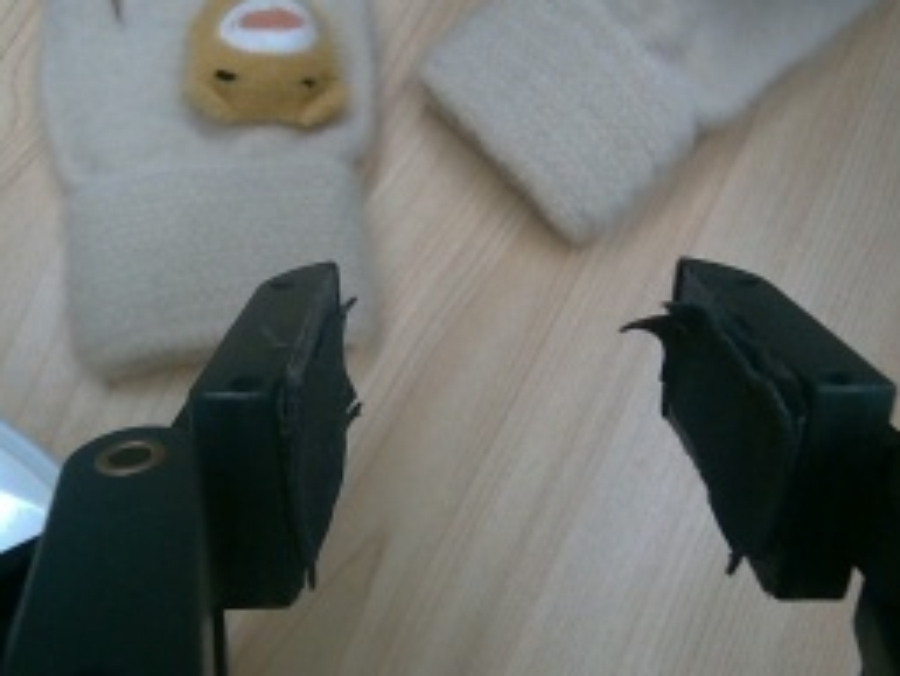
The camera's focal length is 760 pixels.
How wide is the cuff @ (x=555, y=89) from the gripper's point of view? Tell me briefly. Probably around 7.2 cm.
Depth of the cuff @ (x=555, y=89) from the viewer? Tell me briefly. Estimated at 21.7 cm.
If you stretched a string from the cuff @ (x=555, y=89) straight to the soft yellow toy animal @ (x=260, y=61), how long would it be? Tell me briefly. Just about 8.2 cm.
